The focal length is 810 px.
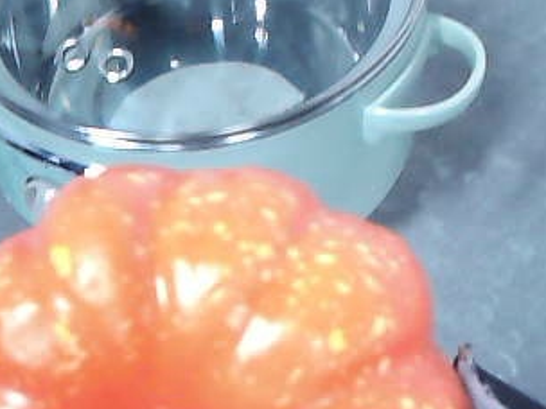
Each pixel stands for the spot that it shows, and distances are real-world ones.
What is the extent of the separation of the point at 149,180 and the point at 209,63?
44.0 centimetres

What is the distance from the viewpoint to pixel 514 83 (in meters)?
0.548

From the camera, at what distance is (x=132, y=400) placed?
0.109 m

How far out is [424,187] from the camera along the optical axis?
1.644 feet

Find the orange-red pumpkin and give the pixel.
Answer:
[203,368]

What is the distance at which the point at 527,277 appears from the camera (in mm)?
462

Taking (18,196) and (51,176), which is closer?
(51,176)

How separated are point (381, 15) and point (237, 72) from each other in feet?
0.466

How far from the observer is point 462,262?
1.537ft

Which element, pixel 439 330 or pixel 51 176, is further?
pixel 439 330

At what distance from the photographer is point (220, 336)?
0.108 metres

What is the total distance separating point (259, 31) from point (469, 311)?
22.4 centimetres

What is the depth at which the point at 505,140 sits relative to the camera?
520mm

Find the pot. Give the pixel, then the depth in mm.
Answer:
(399, 101), 389 mm

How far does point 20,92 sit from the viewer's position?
37.6 cm

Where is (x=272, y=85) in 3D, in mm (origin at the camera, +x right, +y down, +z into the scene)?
(-1, -79, 536)

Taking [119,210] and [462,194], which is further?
[462,194]

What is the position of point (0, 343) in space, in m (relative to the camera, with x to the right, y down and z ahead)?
(-0.037, 0.019, 0.108)
